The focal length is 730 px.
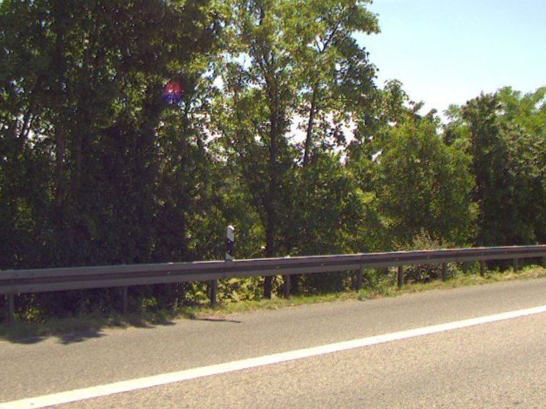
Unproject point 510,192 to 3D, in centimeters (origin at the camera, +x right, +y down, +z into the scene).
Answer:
(965, -47, 3243)

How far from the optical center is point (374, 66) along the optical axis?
21.6 meters

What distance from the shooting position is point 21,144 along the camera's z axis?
14.9m

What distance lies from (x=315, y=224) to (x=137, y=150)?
5.41m

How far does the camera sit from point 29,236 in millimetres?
13145

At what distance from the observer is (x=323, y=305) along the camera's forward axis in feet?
42.0

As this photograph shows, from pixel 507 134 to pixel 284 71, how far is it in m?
18.1

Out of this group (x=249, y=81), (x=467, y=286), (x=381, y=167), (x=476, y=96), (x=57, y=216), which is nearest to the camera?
(x=57, y=216)

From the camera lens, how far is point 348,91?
18.8 meters

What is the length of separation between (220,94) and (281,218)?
16.4ft

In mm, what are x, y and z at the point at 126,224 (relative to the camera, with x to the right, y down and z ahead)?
(-2953, 391, 14516)

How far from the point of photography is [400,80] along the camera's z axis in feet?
66.7

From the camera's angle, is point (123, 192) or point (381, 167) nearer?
point (123, 192)

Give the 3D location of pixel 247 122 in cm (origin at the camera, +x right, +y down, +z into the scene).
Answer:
(-74, -215, 2013)

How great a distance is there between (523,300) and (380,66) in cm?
946

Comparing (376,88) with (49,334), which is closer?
(49,334)

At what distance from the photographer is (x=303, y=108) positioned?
822 inches

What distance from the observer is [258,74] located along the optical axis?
19.5 meters

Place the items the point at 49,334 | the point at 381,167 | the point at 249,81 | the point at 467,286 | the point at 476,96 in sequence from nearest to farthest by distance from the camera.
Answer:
the point at 49,334 < the point at 467,286 < the point at 249,81 < the point at 381,167 < the point at 476,96

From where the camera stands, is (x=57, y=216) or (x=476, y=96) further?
(x=476, y=96)

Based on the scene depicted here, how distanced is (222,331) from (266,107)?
44.4ft

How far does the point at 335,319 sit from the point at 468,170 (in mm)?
22148

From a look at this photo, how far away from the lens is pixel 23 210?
14337 millimetres
